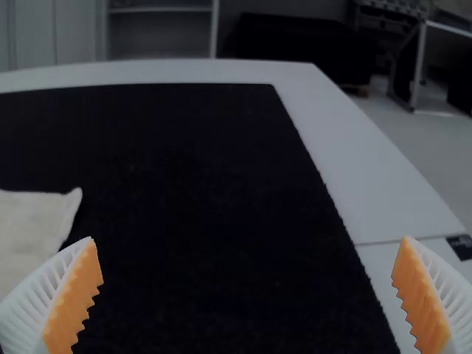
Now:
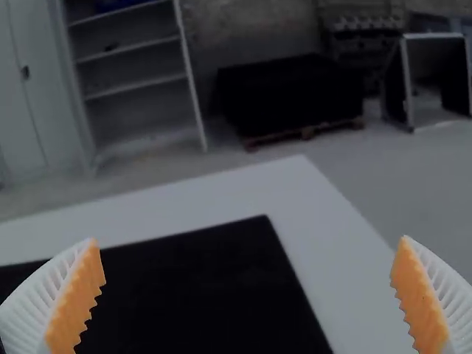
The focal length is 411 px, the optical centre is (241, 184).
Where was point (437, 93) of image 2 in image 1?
[445, 87]
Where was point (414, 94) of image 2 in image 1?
[421, 82]
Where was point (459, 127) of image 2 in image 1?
[458, 121]
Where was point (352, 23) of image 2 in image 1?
[380, 2]
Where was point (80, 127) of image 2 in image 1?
[98, 35]
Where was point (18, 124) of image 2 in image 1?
[39, 23]
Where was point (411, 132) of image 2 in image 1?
[412, 112]
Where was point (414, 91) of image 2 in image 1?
[422, 80]
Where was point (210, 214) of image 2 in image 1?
[222, 78]
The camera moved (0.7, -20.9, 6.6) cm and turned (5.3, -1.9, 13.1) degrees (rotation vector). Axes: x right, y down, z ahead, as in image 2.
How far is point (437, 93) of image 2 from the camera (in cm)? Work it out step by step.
Same point in image 1: (445, 87)
Lens distortion: too large to triangulate
Estimated depth ≈ 378.4 cm
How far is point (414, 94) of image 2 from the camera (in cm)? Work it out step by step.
Same point in image 1: (421, 82)
Lens distortion: too large to triangulate
Estimated depth ≈ 383.1 cm
